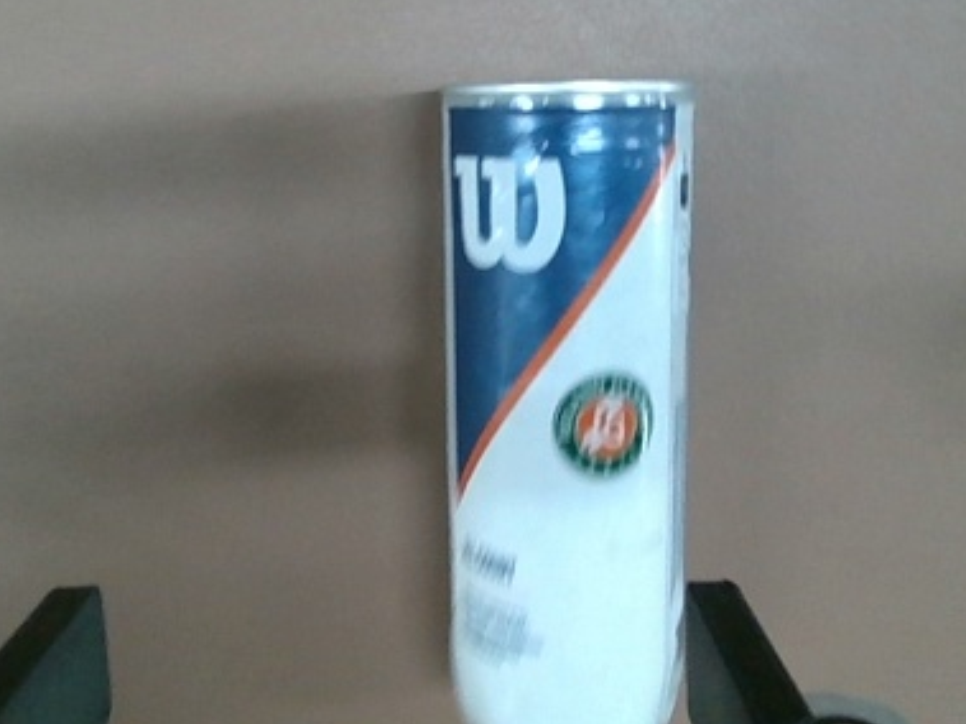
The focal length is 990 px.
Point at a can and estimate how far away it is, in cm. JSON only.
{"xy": [567, 174], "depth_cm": 26.6}
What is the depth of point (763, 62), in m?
0.330
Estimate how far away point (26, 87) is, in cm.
32.9
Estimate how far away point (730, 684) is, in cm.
12.2
